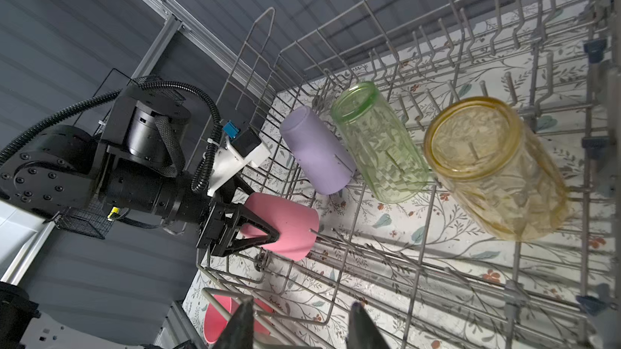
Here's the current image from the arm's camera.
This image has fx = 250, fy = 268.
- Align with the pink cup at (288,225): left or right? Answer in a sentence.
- For alignment with the pink cup at (288,225), the direction of travel is left.
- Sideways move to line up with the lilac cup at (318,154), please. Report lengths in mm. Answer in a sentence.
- To line the gripper up with the lilac cup at (318,154), it needs to move 21mm to the right.
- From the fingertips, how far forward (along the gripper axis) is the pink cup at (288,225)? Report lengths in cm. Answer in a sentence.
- In the pointing direction, the distance still to close between the jaws and the pink cup at (288,225) is 22.6cm.
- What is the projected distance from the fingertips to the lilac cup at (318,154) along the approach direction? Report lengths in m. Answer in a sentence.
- Only counting the approach direction, the lilac cup at (318,154) is forward of the fingertip plane by 0.297m.
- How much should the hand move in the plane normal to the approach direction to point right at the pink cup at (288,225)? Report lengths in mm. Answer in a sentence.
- Aligning the claw with the pink cup at (288,225) in gripper coordinates takes 22mm to the left and 134mm down.
